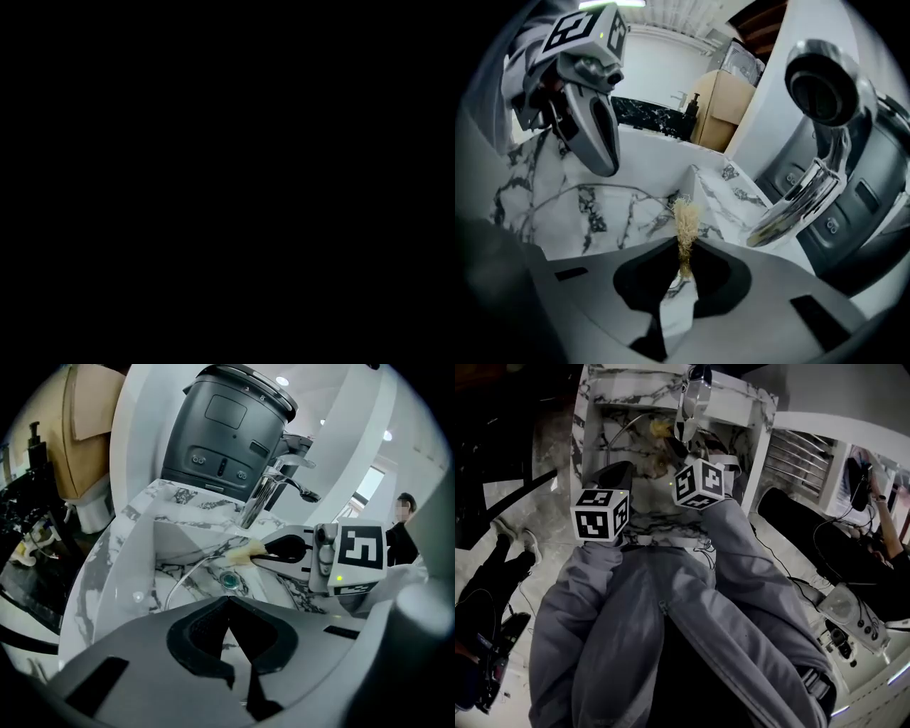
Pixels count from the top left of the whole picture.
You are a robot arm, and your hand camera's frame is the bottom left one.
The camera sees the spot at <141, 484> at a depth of 0.472 metres.
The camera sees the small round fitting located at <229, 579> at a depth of 0.299 metres.
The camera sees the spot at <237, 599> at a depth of 0.097 metres.
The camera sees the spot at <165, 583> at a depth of 0.220 metres.
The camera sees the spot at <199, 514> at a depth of 0.234 metres.
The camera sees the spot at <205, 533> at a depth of 0.213 metres.
